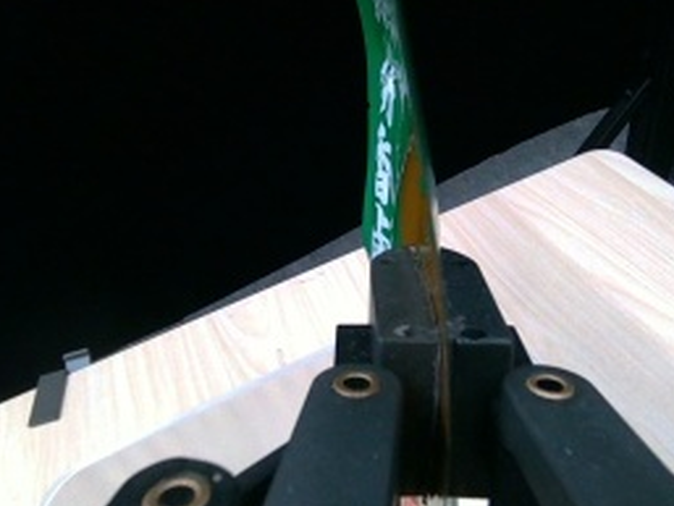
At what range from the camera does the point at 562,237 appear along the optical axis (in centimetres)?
44.7

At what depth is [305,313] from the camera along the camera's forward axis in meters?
0.44

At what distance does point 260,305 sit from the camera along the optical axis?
0.46m

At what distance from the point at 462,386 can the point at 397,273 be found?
0.092 feet

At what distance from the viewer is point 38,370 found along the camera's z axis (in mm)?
1034

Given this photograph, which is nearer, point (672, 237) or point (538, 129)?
point (672, 237)

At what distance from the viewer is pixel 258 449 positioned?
31.5cm

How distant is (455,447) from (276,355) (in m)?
0.35

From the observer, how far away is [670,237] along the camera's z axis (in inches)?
16.71

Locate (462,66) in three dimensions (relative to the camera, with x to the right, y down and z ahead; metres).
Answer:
(0.235, -0.347, 1.048)

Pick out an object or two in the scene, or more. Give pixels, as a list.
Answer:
- thin green strip (389,103)

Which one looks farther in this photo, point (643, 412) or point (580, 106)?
point (580, 106)

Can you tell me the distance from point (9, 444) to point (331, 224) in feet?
2.47

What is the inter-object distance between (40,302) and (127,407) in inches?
24.88

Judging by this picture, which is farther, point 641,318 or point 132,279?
point 132,279

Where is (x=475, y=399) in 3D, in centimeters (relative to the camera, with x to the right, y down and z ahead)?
(1.9, 1.9, 7.5)

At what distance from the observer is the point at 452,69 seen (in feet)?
3.42

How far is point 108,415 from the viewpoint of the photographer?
40.9 cm
